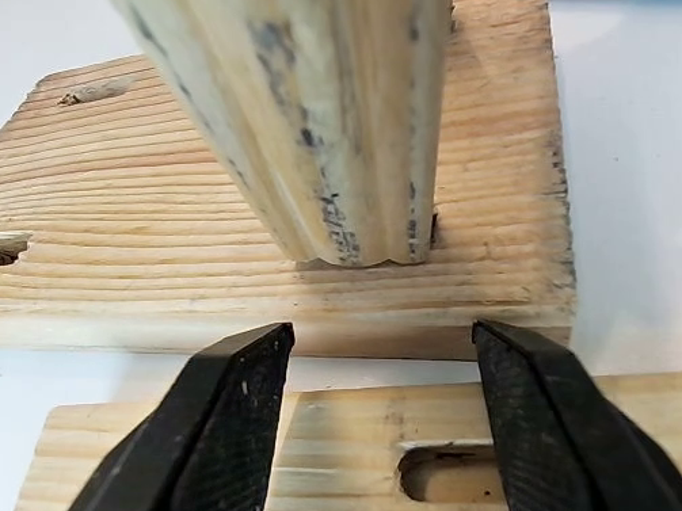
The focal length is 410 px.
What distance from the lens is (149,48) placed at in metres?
0.073

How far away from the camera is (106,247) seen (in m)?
0.145

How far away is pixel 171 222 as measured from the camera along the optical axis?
14.3cm

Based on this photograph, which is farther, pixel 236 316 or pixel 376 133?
pixel 236 316

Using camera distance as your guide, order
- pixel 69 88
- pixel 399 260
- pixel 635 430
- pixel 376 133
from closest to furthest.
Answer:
1. pixel 635 430
2. pixel 376 133
3. pixel 399 260
4. pixel 69 88

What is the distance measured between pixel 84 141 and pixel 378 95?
0.164 metres

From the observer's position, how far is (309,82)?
70mm

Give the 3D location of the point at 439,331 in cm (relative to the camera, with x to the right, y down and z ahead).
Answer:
(2.5, 1.9, 10.2)

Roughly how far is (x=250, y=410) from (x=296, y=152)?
0.049 m

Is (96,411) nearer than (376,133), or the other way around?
(376,133)

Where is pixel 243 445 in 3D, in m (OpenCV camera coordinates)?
(-0.017, 0.033, 0.070)

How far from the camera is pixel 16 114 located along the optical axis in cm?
22.6

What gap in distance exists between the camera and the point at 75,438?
0.378 feet

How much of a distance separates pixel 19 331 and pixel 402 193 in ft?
0.464

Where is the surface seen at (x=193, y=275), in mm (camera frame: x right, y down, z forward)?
(-44, 6, 127)

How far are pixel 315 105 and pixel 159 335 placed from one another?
91 mm

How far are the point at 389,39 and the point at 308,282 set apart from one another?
64mm

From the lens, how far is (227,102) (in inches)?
3.00

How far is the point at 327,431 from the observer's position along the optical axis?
9.7 cm

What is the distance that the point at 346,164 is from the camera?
0.271ft

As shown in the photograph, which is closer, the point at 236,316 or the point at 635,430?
the point at 635,430

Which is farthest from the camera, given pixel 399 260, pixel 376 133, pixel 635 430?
pixel 399 260

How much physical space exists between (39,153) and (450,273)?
18.8cm
